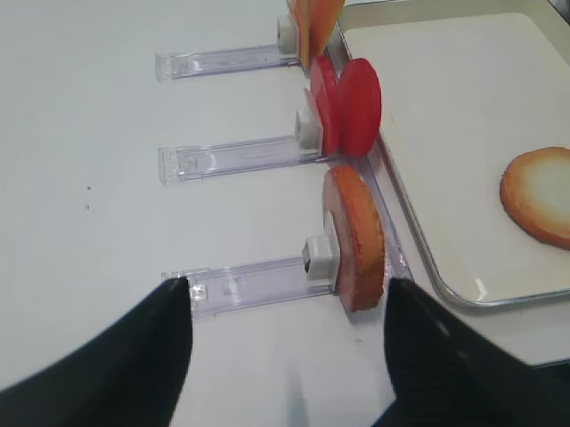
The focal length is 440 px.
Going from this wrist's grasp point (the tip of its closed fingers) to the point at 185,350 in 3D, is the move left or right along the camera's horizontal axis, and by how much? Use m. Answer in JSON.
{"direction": "left", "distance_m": 0.027}

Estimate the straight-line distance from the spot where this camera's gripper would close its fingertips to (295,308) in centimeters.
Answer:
20.9

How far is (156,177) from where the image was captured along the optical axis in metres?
0.39

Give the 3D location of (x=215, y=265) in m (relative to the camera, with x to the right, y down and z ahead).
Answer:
(-0.056, 0.057, 0.342)

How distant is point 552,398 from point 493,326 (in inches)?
11.16

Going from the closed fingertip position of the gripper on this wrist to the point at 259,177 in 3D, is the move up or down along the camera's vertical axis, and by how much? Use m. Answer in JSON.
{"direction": "up", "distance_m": 0.042}

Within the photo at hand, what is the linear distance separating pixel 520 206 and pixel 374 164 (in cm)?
12.4

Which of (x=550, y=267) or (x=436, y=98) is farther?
(x=436, y=98)

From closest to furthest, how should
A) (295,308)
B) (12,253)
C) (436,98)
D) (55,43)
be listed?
(295,308)
(12,253)
(436,98)
(55,43)

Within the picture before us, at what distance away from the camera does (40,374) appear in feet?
0.24

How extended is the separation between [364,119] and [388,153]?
5.5 centimetres

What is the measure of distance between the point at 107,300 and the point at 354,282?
187 mm

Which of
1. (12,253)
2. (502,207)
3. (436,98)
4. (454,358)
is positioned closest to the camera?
(454,358)

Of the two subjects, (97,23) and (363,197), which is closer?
(363,197)

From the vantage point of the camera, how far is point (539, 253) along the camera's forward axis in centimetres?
35.2

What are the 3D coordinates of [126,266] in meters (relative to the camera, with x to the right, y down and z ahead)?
(-0.124, 0.057, 0.342)

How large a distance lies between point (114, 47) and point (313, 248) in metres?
0.35

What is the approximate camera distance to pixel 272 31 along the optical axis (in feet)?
1.69

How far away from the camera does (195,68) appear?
0.48m

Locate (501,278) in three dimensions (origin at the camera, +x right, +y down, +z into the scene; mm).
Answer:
(166, 66, 339)

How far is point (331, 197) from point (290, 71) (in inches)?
9.08

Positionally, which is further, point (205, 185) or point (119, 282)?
point (205, 185)

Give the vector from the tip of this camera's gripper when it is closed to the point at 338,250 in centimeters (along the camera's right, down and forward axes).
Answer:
(3.4, 0.9, 16.4)

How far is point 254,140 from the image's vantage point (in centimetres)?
41.8

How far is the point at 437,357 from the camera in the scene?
8.4 centimetres

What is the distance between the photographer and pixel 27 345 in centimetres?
30.7

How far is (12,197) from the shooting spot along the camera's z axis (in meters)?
0.38
